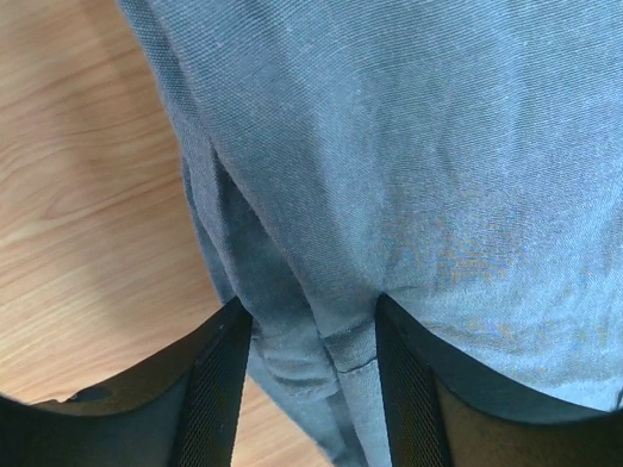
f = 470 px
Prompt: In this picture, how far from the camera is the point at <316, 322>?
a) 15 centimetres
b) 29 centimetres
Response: a) 15 centimetres

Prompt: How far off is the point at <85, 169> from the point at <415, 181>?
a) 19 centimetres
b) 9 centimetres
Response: b) 9 centimetres

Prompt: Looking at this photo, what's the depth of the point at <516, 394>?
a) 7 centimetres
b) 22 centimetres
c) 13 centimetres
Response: a) 7 centimetres

